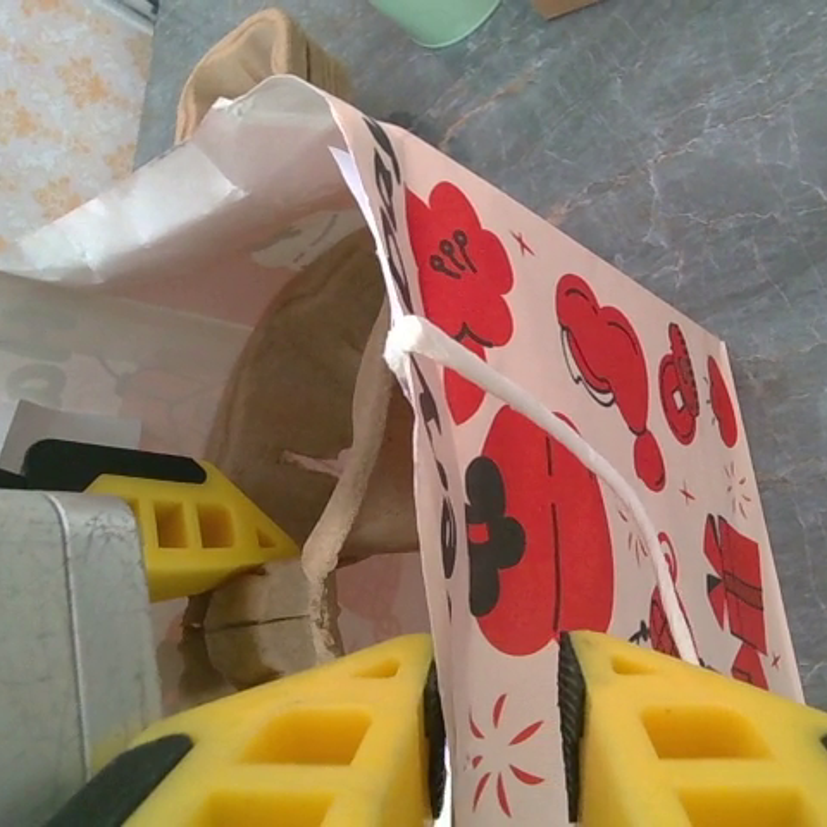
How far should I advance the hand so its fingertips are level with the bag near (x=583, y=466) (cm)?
about 5.8 cm
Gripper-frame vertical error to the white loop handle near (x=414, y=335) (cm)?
3.9 cm up
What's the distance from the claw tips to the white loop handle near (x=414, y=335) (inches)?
about 1.9 in
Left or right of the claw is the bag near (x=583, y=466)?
right
